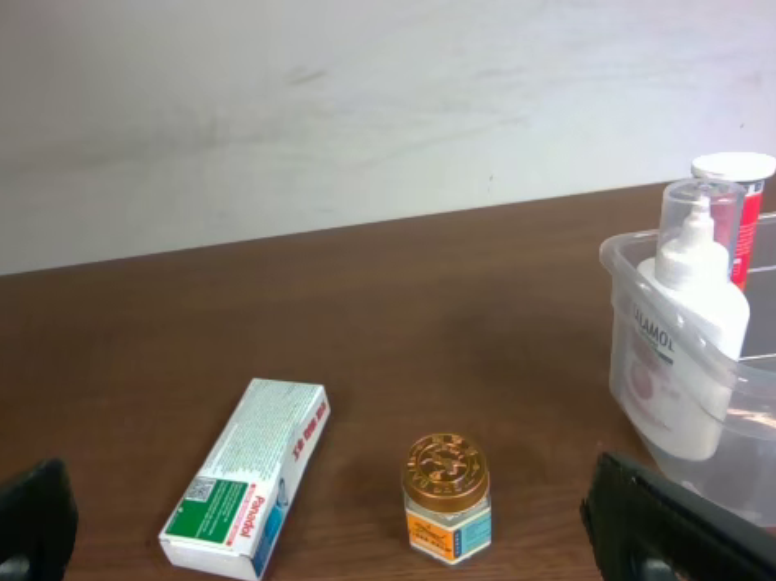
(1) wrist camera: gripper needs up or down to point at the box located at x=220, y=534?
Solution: down
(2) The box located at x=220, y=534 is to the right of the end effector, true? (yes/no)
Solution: No
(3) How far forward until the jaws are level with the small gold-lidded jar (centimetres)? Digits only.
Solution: 10.9
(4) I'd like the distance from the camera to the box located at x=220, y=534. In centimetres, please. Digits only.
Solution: 25.1
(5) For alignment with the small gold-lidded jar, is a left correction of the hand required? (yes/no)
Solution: No
